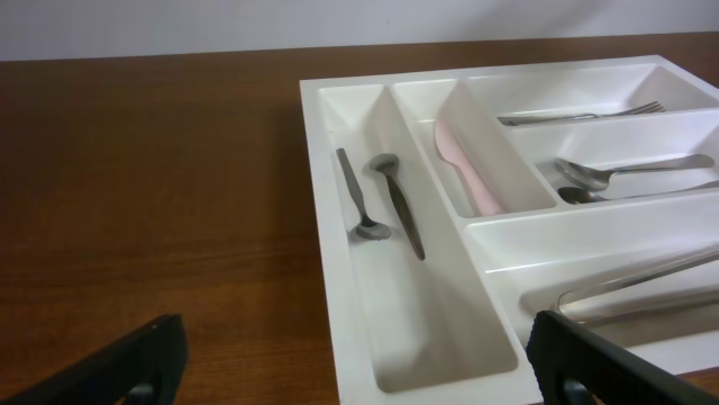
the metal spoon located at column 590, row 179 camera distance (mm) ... 338
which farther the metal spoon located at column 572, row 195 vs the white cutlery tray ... metal spoon
